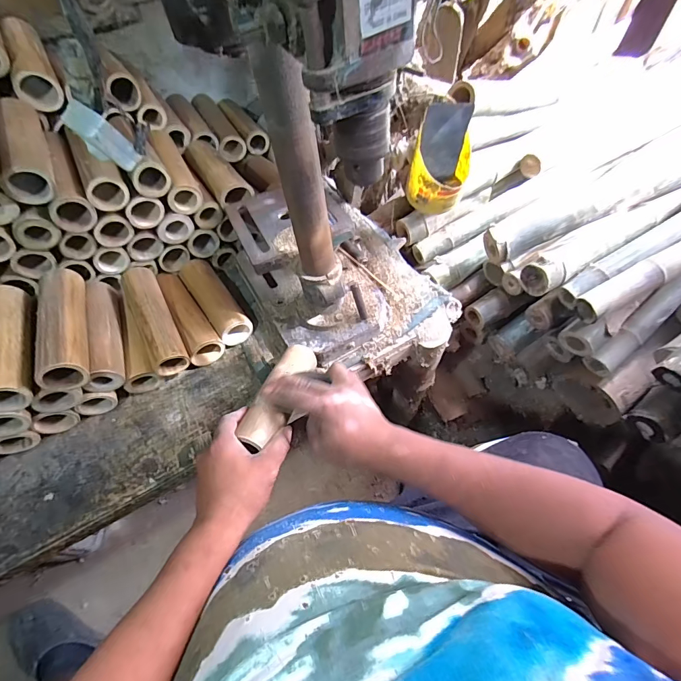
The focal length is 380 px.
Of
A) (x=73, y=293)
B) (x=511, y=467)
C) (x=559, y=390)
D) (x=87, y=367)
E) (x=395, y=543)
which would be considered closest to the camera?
(x=395, y=543)

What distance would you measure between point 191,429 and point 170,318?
6.70 inches

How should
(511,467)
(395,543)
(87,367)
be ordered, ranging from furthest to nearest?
(87,367)
(511,467)
(395,543)

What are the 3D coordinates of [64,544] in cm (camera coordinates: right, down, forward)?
(-37.0, 27.3, 51.3)

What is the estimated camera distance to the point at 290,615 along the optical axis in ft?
0.94

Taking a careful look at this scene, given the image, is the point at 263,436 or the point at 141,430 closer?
the point at 263,436

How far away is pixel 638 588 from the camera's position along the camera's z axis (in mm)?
255

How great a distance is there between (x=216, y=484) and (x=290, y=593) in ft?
0.43

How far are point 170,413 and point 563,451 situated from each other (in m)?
0.57

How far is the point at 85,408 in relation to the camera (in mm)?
562

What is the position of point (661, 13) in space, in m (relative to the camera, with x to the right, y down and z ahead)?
(0.372, -0.379, 0.445)

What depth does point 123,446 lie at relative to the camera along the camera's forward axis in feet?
1.82

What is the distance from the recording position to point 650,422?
0.62 meters

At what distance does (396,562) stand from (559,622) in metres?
0.12

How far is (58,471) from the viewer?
1.780ft

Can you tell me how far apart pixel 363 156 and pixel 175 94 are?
727 mm

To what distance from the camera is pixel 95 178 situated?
51.3cm

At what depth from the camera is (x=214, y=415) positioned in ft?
1.87

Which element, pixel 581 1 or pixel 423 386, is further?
pixel 581 1

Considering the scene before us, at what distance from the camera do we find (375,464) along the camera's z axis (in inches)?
16.05

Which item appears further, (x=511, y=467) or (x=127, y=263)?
(x=127, y=263)

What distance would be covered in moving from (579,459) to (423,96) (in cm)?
56.4

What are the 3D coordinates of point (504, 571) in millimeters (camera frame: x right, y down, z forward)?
(148, 209, 346)
